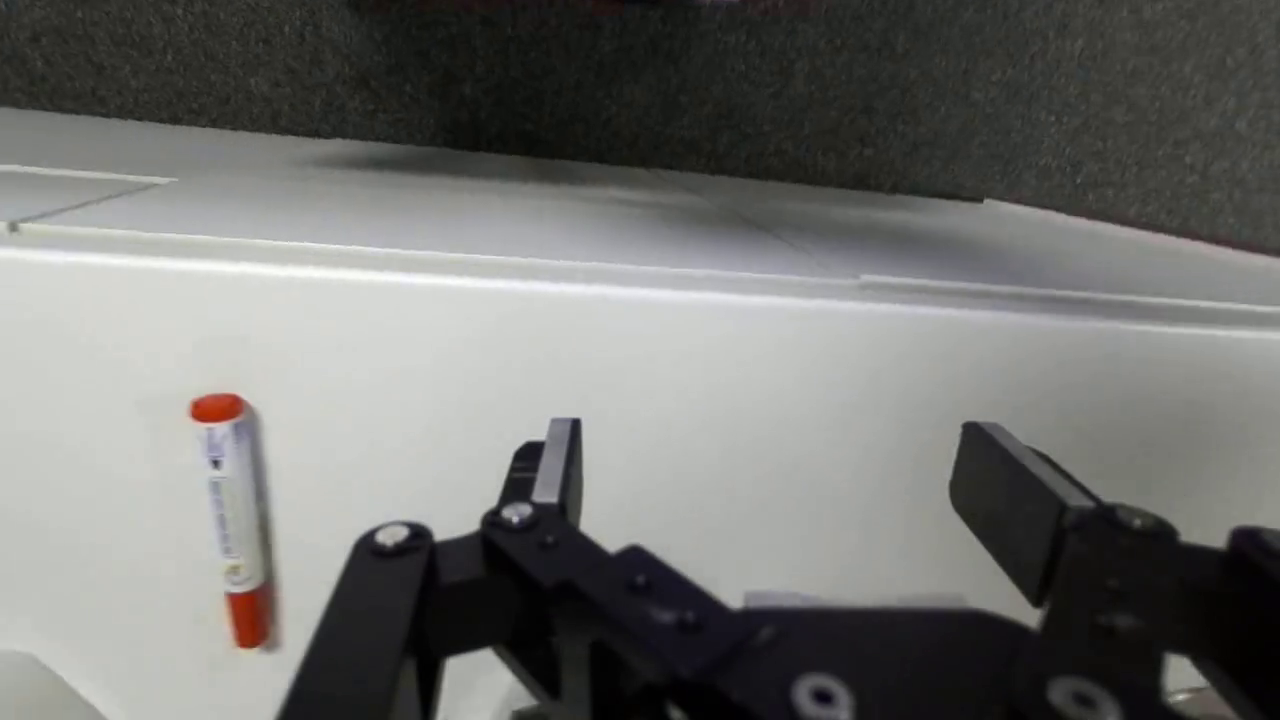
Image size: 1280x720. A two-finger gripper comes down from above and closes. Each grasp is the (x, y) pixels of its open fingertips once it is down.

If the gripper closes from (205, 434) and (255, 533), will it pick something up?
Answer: No

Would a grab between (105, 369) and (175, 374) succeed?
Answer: No

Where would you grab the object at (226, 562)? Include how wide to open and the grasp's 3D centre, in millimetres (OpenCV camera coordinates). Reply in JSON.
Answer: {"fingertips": [[184, 473], [275, 482]], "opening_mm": 37, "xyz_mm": [-185, 52, 331]}

